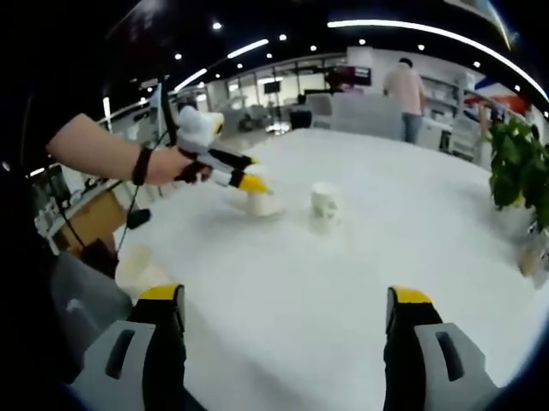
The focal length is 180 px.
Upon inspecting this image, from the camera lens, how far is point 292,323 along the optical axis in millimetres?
198

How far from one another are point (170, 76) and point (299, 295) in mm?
6271

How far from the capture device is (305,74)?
167.19 inches

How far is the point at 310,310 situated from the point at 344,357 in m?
0.081

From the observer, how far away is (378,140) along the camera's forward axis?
32.49 inches

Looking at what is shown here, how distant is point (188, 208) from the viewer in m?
0.461

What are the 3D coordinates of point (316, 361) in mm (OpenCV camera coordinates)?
(37, 175, 150)

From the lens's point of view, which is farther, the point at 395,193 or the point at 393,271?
the point at 395,193

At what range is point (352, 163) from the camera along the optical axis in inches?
23.14

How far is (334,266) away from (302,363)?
0.154 metres

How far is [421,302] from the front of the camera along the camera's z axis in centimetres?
6.8

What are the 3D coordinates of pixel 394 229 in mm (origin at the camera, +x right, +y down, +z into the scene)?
(216, 40, 309)

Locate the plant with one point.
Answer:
(519,167)

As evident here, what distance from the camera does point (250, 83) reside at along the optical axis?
15.439ft

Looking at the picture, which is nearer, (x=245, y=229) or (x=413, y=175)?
(x=245, y=229)

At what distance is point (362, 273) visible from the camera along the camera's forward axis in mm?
244

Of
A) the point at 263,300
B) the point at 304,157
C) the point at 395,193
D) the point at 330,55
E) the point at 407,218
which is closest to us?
the point at 263,300

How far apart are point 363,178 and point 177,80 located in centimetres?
644.6
